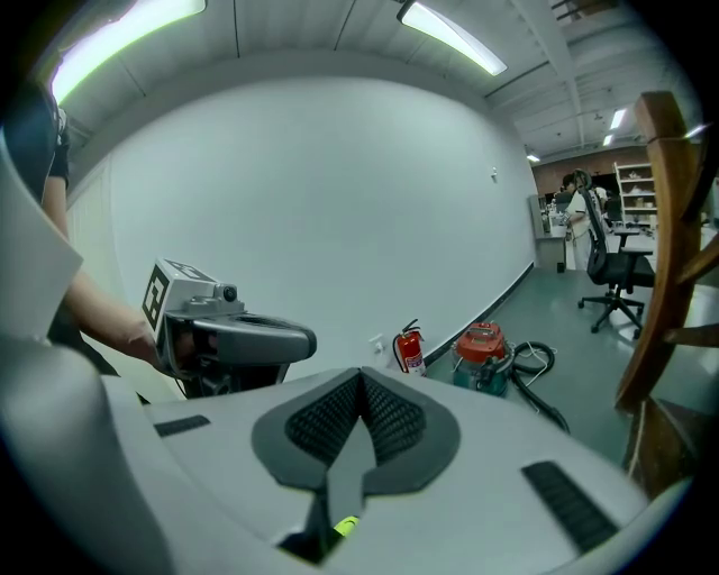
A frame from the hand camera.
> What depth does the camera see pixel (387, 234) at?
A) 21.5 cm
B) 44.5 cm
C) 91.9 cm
C
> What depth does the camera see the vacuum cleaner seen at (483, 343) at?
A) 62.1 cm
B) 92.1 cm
A
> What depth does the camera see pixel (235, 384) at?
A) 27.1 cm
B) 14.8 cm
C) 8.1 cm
B
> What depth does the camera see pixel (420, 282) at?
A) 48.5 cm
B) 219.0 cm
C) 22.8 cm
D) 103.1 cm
D
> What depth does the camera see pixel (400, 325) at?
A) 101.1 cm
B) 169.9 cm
A
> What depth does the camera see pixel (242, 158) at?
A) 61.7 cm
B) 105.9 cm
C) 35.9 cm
A
